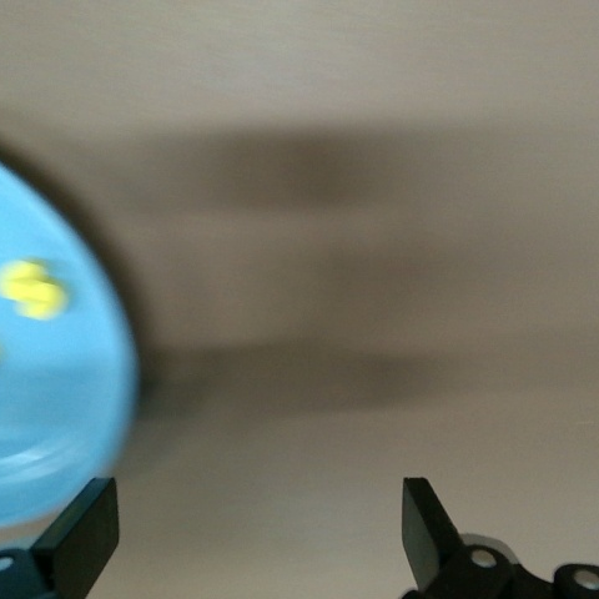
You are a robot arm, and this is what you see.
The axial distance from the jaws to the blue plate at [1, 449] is 7.0 centimetres.
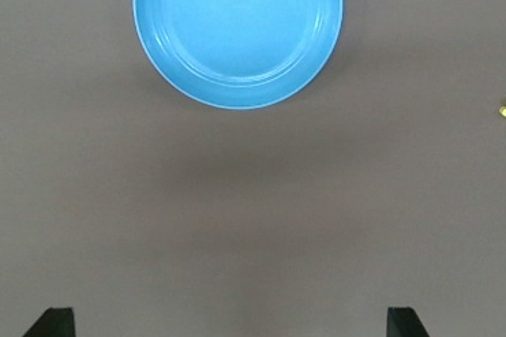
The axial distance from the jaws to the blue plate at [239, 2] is 36.5 centimetres.
